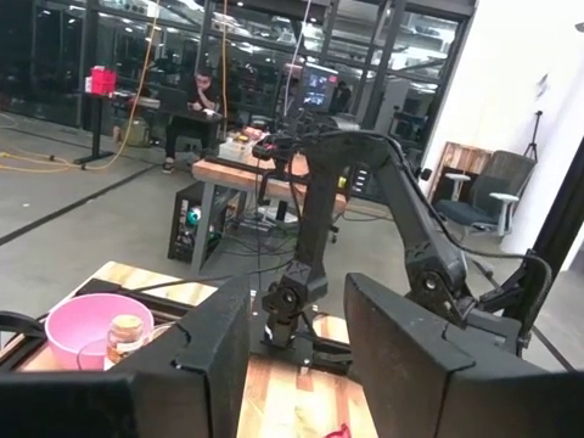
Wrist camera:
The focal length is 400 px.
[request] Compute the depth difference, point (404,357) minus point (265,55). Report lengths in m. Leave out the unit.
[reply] -4.42
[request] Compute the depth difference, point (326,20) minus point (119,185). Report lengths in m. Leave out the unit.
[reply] 0.60
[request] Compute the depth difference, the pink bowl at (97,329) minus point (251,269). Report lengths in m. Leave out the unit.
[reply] -1.88
